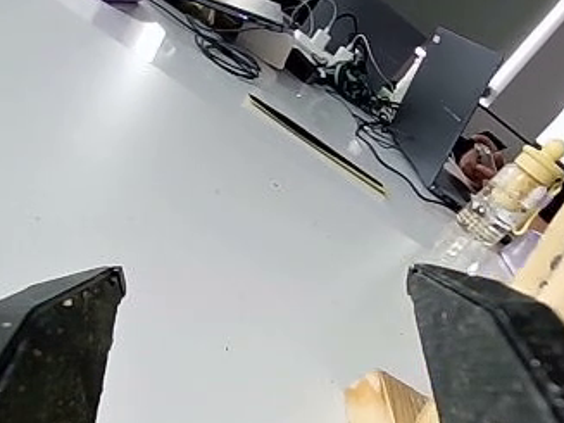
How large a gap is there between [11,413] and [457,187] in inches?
43.43

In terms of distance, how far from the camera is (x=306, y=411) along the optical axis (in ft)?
0.761

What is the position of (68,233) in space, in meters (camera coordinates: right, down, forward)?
(-0.094, 0.010, 0.225)

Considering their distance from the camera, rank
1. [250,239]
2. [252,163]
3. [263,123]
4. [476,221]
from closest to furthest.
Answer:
[250,239] < [252,163] < [263,123] < [476,221]

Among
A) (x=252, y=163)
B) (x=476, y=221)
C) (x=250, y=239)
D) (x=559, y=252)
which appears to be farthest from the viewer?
(x=476, y=221)

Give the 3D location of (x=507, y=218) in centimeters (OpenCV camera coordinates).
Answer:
(34.9, 1.3, 83.7)

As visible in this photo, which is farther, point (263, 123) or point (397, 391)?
point (263, 123)

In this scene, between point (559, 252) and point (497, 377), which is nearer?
point (497, 377)

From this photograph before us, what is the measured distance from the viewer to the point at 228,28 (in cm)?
88.1

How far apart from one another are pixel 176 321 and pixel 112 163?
121 millimetres

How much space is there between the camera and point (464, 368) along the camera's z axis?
0.077m

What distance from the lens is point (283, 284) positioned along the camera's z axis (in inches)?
12.48

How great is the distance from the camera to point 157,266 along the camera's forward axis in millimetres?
247

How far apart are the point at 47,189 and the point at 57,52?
0.180 m

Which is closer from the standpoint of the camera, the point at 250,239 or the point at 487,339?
the point at 487,339

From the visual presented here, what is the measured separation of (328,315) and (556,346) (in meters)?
0.263

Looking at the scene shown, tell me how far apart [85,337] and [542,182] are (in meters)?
0.847

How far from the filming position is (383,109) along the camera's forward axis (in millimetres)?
1302

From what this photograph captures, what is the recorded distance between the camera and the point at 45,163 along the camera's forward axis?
10.15 inches

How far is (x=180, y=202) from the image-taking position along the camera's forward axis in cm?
31.4

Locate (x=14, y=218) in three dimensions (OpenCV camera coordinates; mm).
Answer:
(-111, 3, 211)

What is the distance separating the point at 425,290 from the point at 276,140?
0.486 m

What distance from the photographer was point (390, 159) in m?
0.931
